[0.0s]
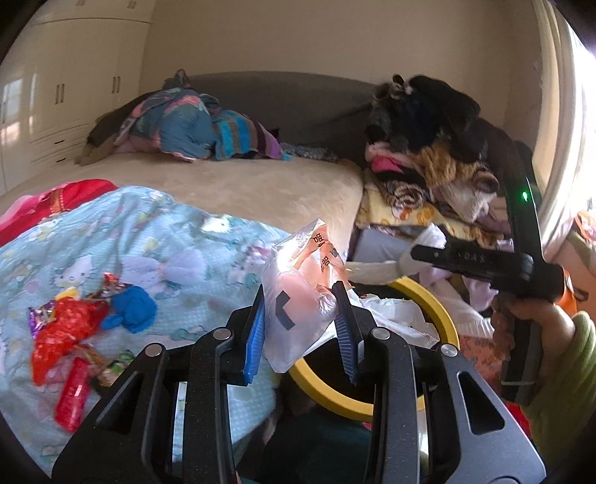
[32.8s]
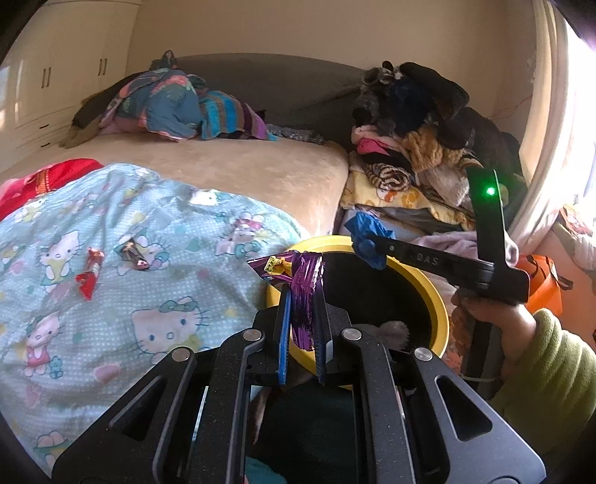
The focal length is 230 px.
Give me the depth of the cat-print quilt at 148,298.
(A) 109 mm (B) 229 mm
(B)

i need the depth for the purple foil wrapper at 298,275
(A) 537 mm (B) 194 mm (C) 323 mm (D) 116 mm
(D)

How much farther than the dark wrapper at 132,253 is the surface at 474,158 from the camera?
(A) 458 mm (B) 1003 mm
(A)

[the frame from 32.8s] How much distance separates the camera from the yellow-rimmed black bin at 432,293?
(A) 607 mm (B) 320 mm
(B)

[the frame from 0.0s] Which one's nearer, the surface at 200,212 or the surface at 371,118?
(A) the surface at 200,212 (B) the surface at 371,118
(A)

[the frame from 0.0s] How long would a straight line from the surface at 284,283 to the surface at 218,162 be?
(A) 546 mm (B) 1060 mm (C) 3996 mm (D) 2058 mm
(B)

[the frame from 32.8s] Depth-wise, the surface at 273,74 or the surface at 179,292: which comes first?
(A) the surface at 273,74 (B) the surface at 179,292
(B)

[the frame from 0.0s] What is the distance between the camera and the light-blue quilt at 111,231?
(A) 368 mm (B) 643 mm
(A)

